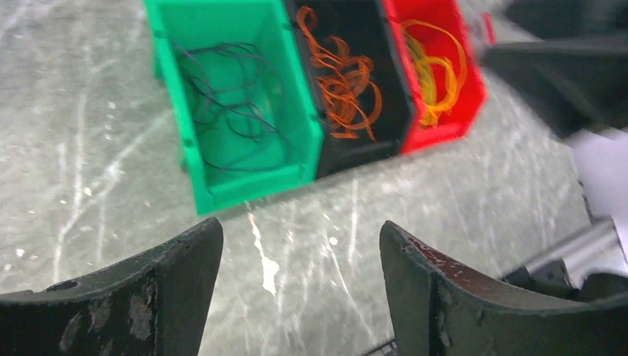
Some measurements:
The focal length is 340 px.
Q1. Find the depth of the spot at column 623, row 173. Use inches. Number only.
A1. 23.9

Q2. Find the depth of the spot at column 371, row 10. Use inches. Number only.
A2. 14.6

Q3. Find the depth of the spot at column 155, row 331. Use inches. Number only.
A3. 3.4

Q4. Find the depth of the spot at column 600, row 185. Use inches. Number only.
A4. 25.2

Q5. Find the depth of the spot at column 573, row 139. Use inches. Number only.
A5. 8.3

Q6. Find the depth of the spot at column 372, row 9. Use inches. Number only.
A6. 14.5

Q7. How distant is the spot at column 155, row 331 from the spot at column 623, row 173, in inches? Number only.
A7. 31.2

